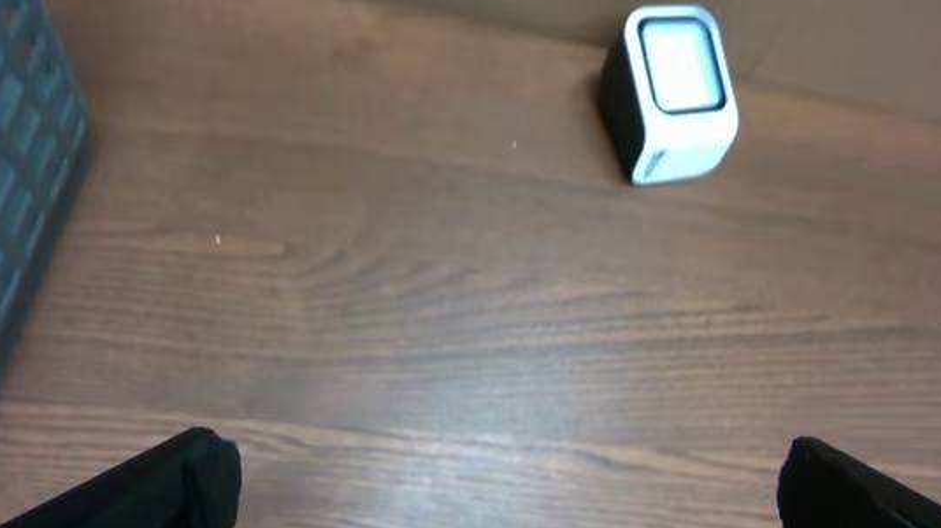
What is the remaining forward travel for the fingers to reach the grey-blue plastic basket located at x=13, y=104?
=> approximately 21.4 centimetres
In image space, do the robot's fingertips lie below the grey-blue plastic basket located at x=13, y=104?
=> yes
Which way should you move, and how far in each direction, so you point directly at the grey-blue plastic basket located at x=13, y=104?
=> 24.3 centimetres to the left and 1.9 centimetres up
